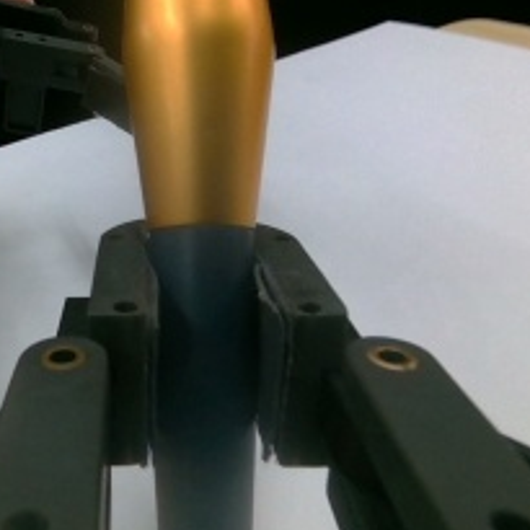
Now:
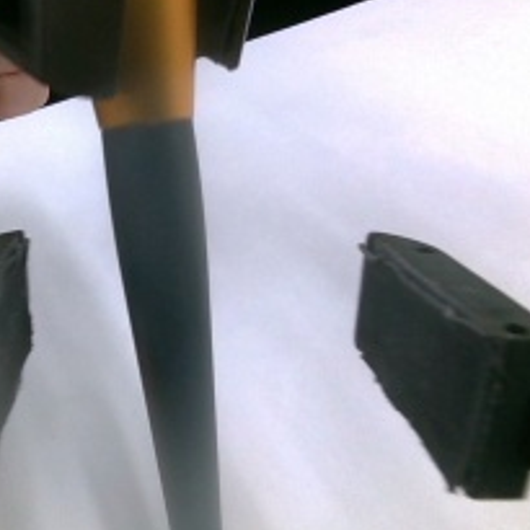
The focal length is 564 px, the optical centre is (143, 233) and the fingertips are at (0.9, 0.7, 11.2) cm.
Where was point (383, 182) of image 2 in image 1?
[316, 212]
